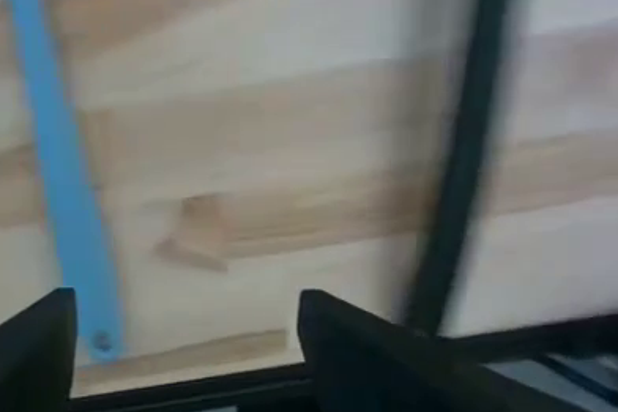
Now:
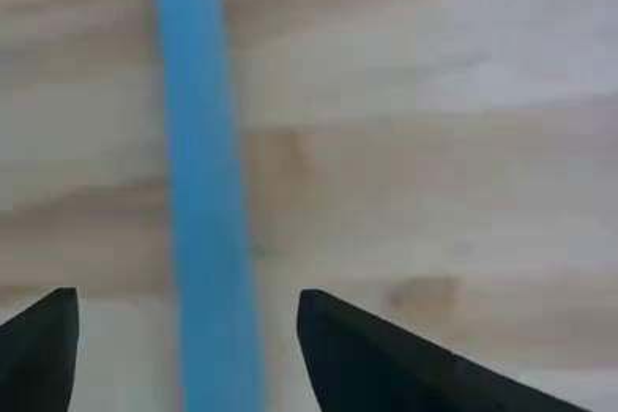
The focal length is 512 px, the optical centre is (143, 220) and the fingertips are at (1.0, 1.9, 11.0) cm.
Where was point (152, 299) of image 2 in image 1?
[32, 223]
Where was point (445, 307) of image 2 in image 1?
[216, 210]
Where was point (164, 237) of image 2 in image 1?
[36, 182]
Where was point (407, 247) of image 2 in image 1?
[185, 174]
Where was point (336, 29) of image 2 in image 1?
[120, 52]
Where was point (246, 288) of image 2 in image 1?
[91, 210]
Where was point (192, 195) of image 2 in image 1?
[49, 152]
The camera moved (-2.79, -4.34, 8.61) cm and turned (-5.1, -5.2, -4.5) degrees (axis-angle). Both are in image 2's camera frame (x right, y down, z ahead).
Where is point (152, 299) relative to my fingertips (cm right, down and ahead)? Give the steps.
Same point in image 1: (32, 223)
Lens distortion: small
With the camera's turn undone = (32, 223) rotated by (5.1, 5.2, 4.5) degrees = (81, 171)
Parallax in y = 171 - 299 = -128 px
Pixels from centre = 171 - 220 = -49 px
Depth = (focal length * move down - pixels from centre * move ahead) / parallax = (512 * (-4.34) - (-49) * 8.61) / (-128) = (-2222.08 - (-421.89)) / (-128) = -1800.19 / (-128) = 14.1 cm
Right of the camera = (x - centre x) * depth / focal length = (152 - 143) * 14.1 / 512 = 0.2 cm
Down from the camera = (y - centre y) * depth / focal length = (299 - 220) * 14.1 / 512 = 2.2 cm
Offset = (right, down, depth) - fingertips = (0.2, 2.2, 14.1) - (1.0, 1.9, 11.0) = (-0.8, 0.3, 3.1) cm
Between the fingers? no
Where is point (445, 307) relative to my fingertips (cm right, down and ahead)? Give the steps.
Same point in image 1: (216, 210)
Lens distortion: small
With the camera's turn undone = (216, 210) rotated by (5.1, 5.2, 4.5) degrees = (267, 171)
Parallax in x = 267 - 445 = -178 px
Pixels from centre = 267 - 143 = 124 px
Depth = (focal length * move right - pixels from centre * move ahead) / parallax = (512 * (-2.79) - 124 * 8.61) / (-178) = (-1428.48 - 1067.64) / (-178) = -2496.12 / (-178) = 14.0 cm
Right of the camera = (x - centre x) * depth / focal length = (445 - 143) * 14.0 / 512 = 8.3 cm
Down from the camera = (y - centre y) * depth / focal length = (307 - 220) * 14.0 / 512 = 2.4 cm
Offset = (right, down, depth) - fingertips = (8.3, 2.4, 14.0) - (1.0, 1.9, 11.0) = (7.3, 0.5, 3.0) cm
Between the fingers? no
